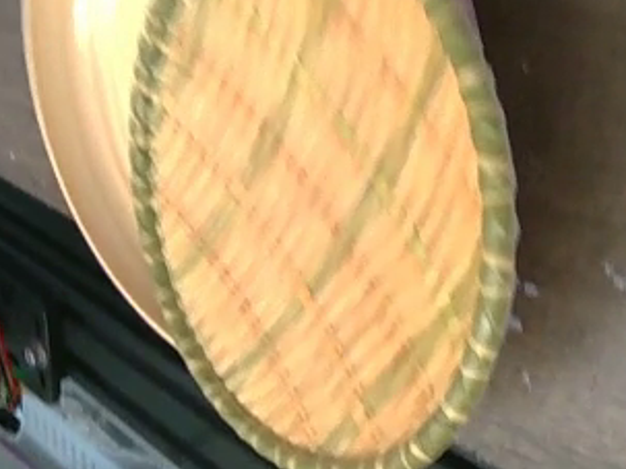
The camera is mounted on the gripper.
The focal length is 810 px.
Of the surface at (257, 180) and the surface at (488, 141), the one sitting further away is the surface at (257, 180).
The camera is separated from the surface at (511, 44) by twenty-two centimetres.
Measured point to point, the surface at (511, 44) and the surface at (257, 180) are ten centimetres apart.
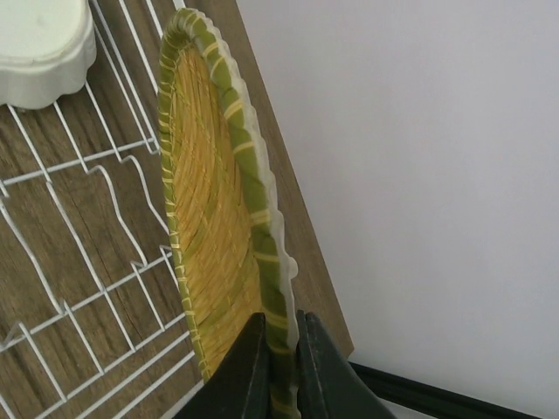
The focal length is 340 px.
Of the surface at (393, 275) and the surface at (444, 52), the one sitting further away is the surface at (393, 275).
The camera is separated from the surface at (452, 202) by thirty-eight centimetres.
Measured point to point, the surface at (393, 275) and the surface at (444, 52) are twenty-eight centimetres apart.
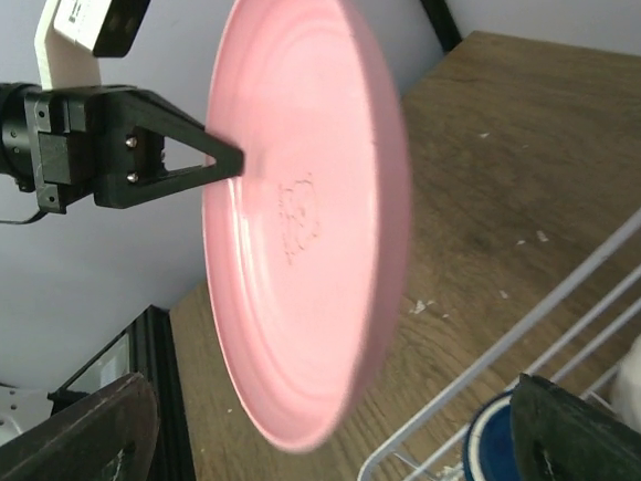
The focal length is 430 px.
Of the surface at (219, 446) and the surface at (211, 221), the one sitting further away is the surface at (219, 446).
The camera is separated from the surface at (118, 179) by twenty-six centimetres.
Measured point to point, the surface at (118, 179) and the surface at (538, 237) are thirty-seven centimetres apart.
